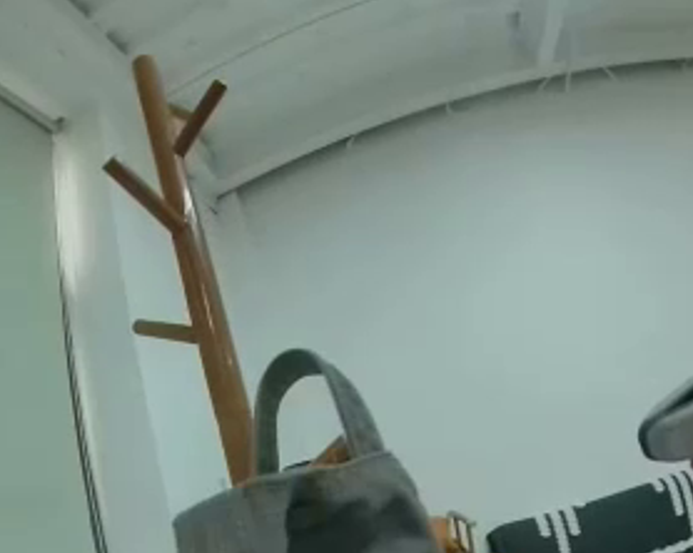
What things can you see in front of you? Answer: I can see a wooden coat stand, a grey bag with a handle, a dark patterned item with white stripes, part of a grey and black object at the right edge, and white walls under a curved ceiling.
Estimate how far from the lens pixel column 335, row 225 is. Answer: 2.36m
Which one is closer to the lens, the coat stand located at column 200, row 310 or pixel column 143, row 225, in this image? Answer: the coat stand located at column 200, row 310
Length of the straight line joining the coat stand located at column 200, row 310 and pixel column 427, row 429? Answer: 1.75m
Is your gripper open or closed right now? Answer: I can't tell, because my gripper's fingers aren't clearly visible in this view.
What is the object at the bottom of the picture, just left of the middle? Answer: A grey bag with a looped handle.
